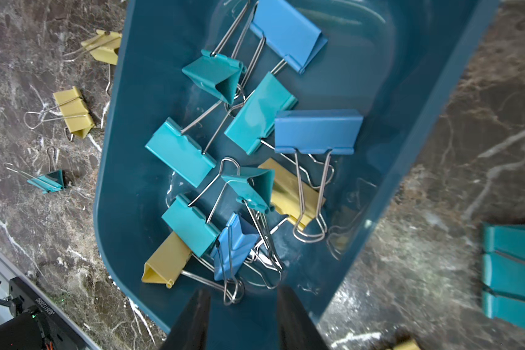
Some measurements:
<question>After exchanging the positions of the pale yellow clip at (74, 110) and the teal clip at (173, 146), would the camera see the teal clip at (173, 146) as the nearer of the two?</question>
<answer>No</answer>
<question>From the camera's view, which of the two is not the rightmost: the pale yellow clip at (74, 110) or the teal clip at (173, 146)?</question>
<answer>The pale yellow clip</answer>
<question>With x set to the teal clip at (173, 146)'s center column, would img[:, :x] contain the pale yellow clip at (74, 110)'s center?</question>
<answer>Yes</answer>
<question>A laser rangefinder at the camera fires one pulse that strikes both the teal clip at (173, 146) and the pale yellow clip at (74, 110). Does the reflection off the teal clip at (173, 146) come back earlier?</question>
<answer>Yes</answer>
